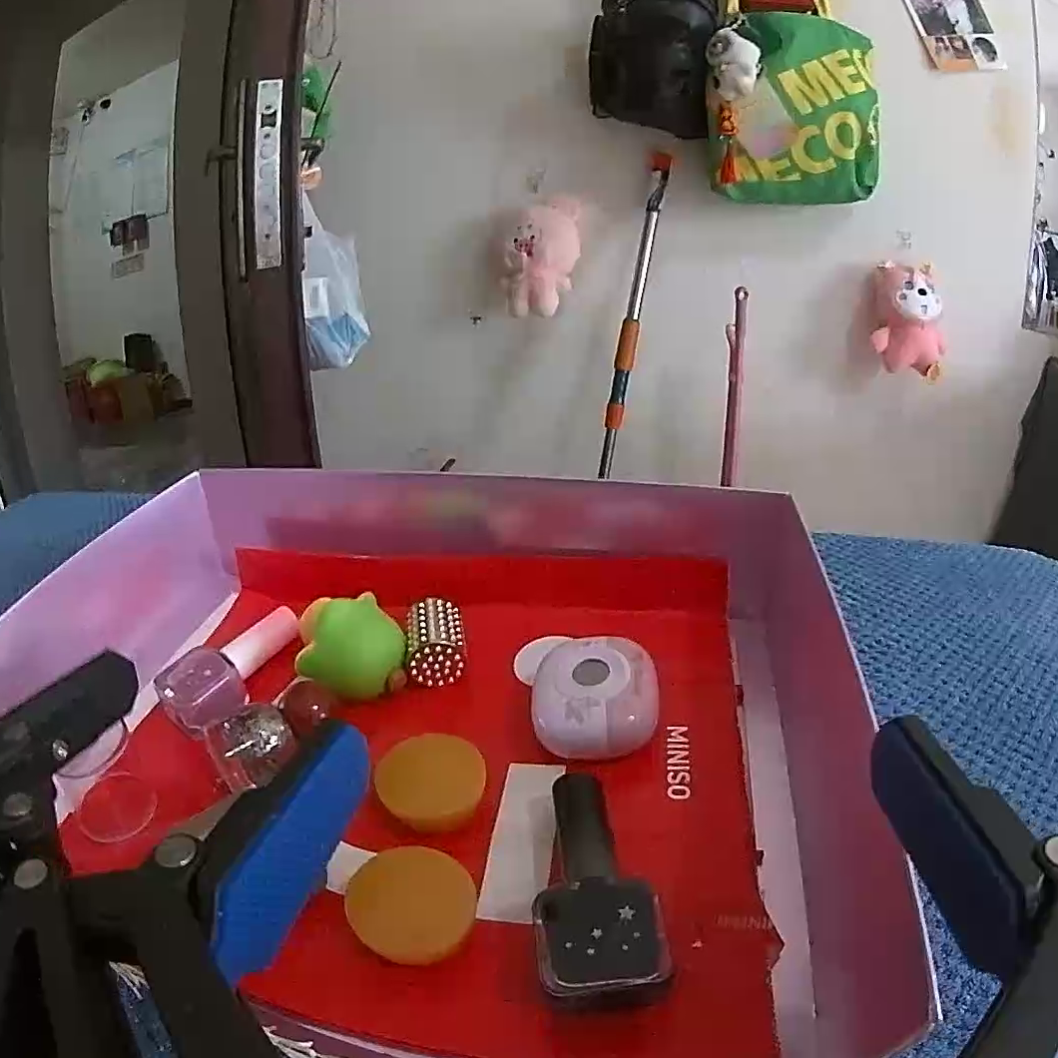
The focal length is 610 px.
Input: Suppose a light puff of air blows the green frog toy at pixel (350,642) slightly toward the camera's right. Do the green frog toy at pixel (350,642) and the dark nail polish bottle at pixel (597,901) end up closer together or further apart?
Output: Closer together
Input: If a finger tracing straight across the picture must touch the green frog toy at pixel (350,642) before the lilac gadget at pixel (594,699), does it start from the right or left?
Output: Left
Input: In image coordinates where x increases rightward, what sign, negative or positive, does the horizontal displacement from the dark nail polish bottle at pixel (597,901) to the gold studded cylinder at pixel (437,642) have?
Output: Negative
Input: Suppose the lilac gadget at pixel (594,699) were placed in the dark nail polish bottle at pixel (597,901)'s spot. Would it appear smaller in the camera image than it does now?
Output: No
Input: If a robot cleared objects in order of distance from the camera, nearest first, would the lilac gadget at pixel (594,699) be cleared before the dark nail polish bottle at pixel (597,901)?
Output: No
